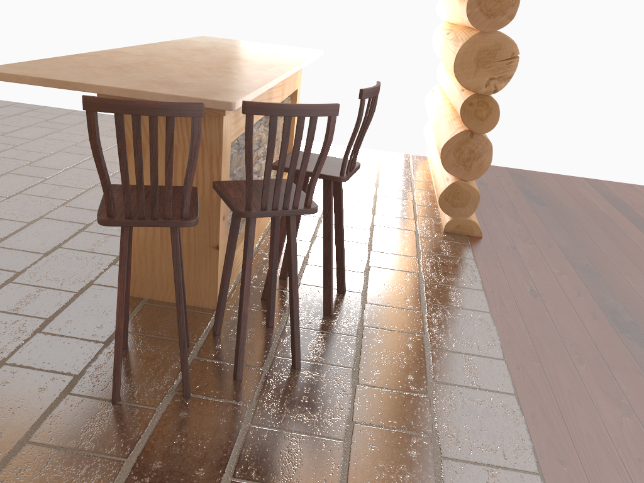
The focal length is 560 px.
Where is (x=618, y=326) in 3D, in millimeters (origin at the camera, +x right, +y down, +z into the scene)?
(1887, 538, 3549)

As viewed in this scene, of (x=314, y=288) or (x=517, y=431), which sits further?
(x=314, y=288)

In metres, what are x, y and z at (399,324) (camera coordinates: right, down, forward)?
(0.45, 0.49, 3.29)

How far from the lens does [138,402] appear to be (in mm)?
2453

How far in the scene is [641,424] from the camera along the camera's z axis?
268 centimetres

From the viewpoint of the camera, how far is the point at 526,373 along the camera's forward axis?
2.96m

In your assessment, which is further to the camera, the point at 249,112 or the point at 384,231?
the point at 384,231

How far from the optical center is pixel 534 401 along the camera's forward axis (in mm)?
2749

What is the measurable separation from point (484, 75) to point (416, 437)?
2.82m

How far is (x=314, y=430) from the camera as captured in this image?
241cm

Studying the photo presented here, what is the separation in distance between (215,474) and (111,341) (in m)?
1.04

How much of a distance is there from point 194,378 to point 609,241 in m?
3.96

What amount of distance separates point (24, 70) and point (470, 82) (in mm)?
2993

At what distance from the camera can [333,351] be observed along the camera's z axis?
9.72 feet

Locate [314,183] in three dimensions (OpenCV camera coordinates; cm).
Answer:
(-3, -25, 243)

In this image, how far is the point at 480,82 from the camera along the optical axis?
4177mm

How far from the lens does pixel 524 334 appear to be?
10.9 ft

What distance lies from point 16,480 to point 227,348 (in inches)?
43.7

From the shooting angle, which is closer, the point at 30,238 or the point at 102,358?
the point at 102,358

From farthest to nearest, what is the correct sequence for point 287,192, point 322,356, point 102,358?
point 322,356 → point 102,358 → point 287,192

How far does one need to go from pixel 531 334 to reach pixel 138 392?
224 cm

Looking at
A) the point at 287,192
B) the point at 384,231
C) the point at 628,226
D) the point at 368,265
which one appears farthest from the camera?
the point at 628,226

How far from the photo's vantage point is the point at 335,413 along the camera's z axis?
2519 millimetres
